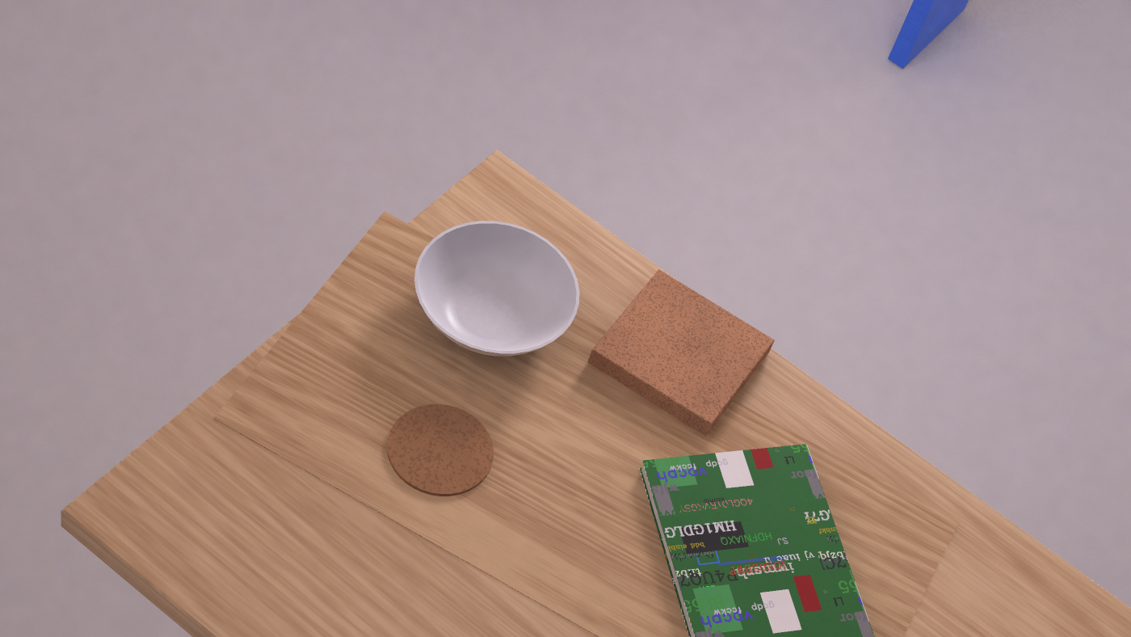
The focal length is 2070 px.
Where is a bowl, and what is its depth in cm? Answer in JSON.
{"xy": [496, 288], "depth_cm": 196.4}
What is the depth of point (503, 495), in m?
1.831
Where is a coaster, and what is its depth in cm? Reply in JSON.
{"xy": [440, 449], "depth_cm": 184.3}
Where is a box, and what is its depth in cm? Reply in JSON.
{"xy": [681, 352], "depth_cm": 193.8}
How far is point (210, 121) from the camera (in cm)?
320.9
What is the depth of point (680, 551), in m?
1.815
